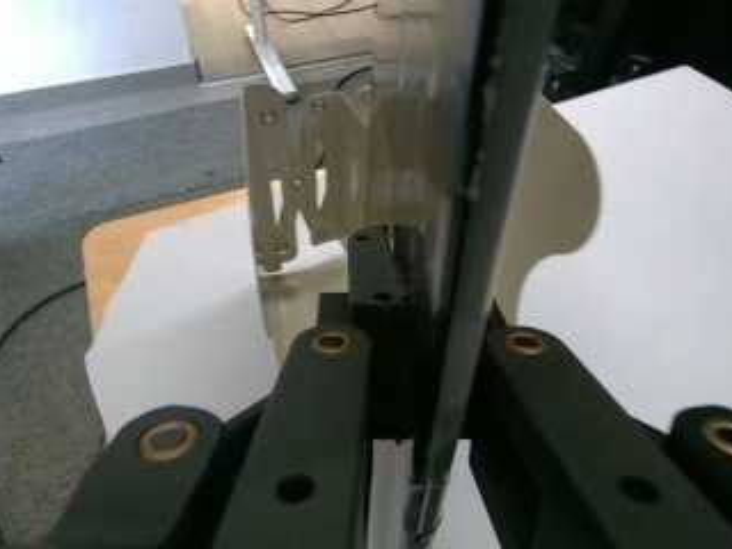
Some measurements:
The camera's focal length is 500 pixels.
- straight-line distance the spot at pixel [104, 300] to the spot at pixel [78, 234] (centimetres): 105
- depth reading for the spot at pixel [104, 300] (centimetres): 41
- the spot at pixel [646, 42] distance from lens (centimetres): 156
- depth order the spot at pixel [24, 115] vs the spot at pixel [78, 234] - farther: spot at pixel [24, 115]
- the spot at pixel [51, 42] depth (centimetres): 147
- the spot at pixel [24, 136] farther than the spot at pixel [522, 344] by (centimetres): 146
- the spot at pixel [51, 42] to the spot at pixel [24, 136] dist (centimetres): 30
